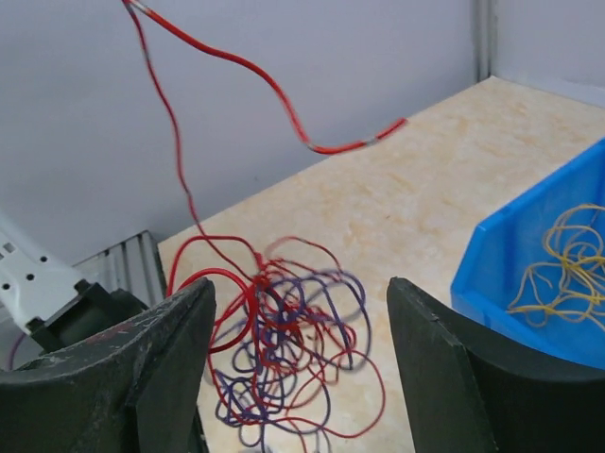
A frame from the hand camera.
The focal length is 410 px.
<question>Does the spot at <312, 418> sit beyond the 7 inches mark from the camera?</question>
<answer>yes</answer>
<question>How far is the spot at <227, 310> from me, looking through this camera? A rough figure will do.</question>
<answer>20 inches</answer>
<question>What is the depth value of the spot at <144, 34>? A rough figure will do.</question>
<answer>23 inches</answer>
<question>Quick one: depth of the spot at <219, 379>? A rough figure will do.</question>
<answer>18 inches</answer>
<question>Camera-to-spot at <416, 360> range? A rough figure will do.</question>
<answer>4 inches</answer>
